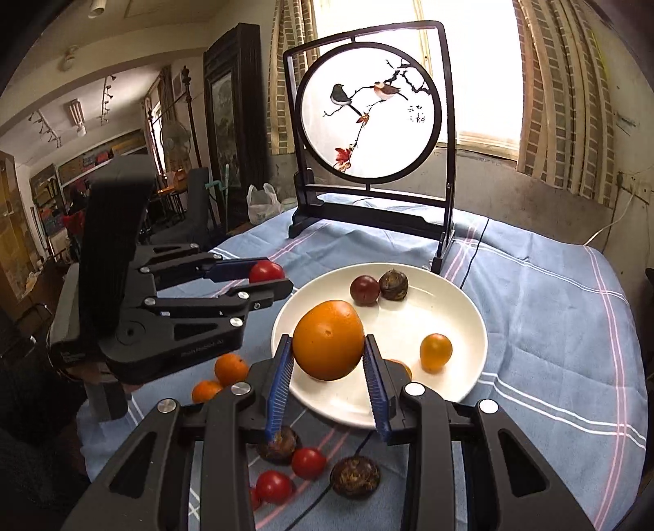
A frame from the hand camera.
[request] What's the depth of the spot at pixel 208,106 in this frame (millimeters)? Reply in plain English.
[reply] Looking through the camera, the spot at pixel 208,106 is about 1464 millimeters away.
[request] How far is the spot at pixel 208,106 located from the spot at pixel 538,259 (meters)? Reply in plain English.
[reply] As the crow flies, the spot at pixel 208,106 to the spot at pixel 538,259 is 2.180 meters.
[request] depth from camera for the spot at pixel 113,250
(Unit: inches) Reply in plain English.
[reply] In this image, the depth of the spot at pixel 113,250 is roughly 3.0 inches.
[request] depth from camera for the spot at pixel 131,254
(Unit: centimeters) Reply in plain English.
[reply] From the viewpoint of this photo, the spot at pixel 131,254 is 8.3 centimeters away.
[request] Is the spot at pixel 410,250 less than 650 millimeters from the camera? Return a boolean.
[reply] True
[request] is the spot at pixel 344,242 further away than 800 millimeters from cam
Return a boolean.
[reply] False
